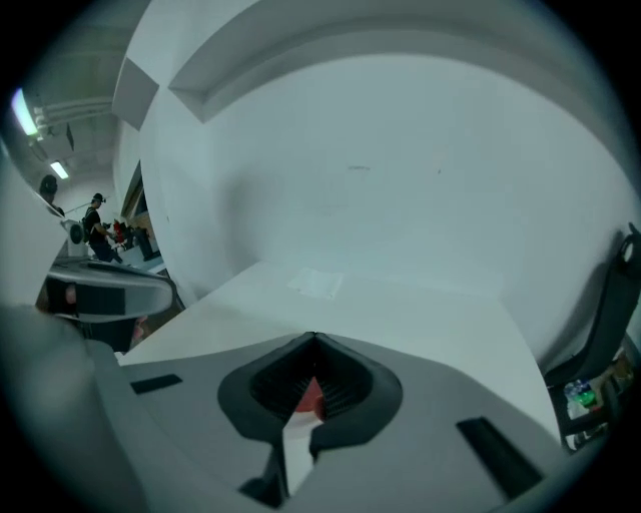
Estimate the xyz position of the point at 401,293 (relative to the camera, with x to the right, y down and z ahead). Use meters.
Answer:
(0.196, 0.087, 0.335)

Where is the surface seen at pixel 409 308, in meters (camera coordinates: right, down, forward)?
(0.194, 0.111, 0.293)

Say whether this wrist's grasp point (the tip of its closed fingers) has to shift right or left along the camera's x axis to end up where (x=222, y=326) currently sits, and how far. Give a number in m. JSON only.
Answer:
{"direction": "left", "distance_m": 0.200}

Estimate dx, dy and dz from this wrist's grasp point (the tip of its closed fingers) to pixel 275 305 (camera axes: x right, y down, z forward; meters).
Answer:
(-0.095, 0.057, 0.226)

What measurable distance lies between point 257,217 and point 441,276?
547 millimetres

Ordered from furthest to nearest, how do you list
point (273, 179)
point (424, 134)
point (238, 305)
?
point (273, 179) > point (238, 305) > point (424, 134)

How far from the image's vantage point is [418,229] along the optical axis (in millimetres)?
297

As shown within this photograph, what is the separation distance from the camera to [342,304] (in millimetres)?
325

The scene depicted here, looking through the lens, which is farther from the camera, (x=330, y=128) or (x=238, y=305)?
(x=238, y=305)

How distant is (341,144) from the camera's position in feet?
0.940

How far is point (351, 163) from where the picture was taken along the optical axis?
29.7 centimetres

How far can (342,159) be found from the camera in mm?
300

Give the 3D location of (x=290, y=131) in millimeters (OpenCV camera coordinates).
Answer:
(-72, -313, 310)

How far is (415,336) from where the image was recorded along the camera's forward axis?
0.764 ft

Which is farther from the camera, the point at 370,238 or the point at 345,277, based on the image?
the point at 345,277

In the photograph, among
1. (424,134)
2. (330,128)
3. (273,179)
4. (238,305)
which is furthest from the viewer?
(273,179)

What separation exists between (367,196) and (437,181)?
0.152m

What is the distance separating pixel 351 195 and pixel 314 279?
23.3 cm

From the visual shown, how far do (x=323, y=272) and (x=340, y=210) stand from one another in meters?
0.181

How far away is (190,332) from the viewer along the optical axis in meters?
0.247

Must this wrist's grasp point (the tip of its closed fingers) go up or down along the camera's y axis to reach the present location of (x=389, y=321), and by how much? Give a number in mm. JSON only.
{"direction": "down", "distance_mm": 73}

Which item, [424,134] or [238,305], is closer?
[424,134]

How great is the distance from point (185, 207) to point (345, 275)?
609 mm

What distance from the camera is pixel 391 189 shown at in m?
0.288

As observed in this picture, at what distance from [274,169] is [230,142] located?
0.712 feet

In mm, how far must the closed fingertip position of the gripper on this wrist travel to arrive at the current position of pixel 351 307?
228

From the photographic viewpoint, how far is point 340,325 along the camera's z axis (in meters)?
0.275
